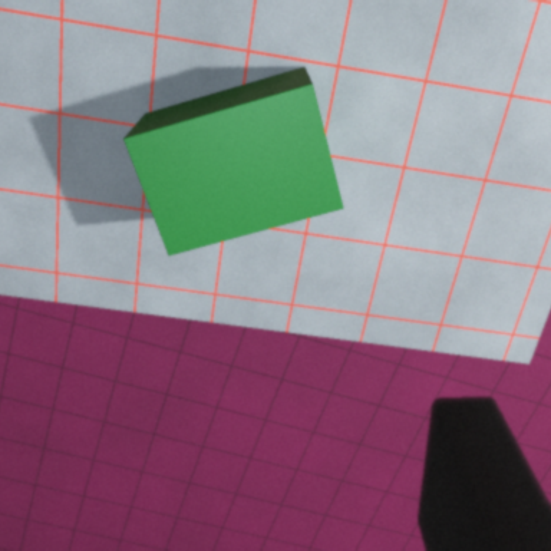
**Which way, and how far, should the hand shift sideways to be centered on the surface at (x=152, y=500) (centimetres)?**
5.9 left

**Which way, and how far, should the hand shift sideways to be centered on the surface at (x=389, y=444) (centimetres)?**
7.9 right

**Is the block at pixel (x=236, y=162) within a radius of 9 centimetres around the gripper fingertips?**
No.

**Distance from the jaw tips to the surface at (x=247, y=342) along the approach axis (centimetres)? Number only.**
22.2

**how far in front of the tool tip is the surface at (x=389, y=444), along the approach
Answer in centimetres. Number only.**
22.2

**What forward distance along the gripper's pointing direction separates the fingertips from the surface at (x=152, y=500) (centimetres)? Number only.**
22.1

